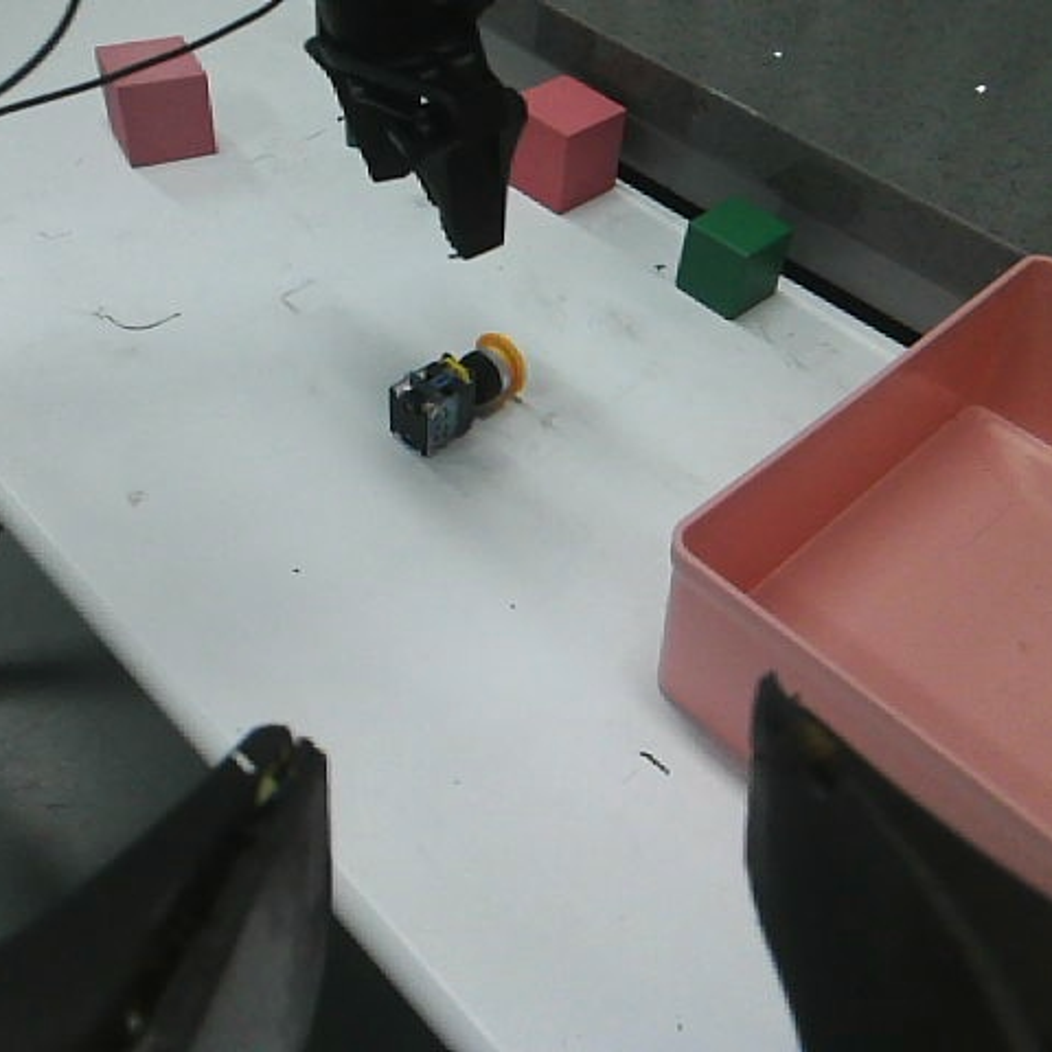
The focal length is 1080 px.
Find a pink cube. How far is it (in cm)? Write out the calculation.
Pixel: (568, 152)
Edges: (558, 211), (579, 82)
Apparent span = sqrt((579 - 558)^2 + (211 - 82)^2) = 131 px
Real span ≈ 8.9 cm
Depth = focal length * real span / apparent span = 1080 * 8.9 / 131 = 73.4 cm
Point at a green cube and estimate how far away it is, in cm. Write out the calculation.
Pixel: (733, 242)
Edges: (706, 304), (758, 208)
Apparent span = sqrt((758 - 706)^2 + (304 - 208)^2) = 109 px
Real span ≈ 6.7 cm
Depth = focal length * real span / apparent span = 1080 * 6.7 / 109 = 66.4 cm
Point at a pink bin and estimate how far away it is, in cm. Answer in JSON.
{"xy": [972, 564], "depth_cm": 55.8}
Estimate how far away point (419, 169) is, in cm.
45.6
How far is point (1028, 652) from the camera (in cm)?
52.6
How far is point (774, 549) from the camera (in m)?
0.529
